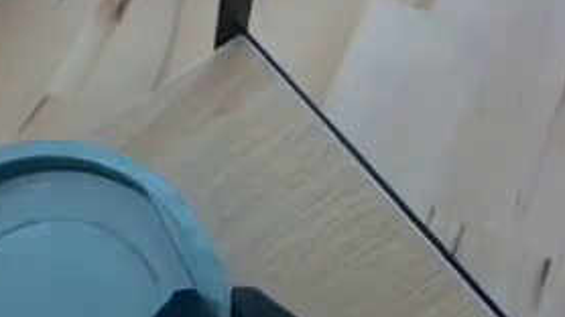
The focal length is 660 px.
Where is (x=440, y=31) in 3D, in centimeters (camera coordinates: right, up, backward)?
(5.3, 4.4, -24.8)

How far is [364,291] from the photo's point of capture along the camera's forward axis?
0.528 feet

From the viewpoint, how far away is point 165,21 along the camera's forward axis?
23.5 centimetres

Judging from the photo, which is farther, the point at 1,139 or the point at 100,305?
the point at 1,139

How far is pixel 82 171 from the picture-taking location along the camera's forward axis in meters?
0.114

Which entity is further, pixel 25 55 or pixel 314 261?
pixel 25 55

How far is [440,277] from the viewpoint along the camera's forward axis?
0.541ft

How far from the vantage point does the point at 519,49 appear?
0.818 feet

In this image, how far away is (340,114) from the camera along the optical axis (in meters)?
0.230

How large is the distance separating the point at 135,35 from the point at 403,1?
9.7 cm

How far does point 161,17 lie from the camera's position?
0.773 ft

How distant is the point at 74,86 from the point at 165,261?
128 millimetres

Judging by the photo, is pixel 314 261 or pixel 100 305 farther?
pixel 314 261

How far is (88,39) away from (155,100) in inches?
2.84

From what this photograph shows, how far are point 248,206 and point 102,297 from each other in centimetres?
6.1

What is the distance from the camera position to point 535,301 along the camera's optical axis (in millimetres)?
214

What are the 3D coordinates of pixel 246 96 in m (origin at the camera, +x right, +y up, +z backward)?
(-0.010, 0.016, -0.175)
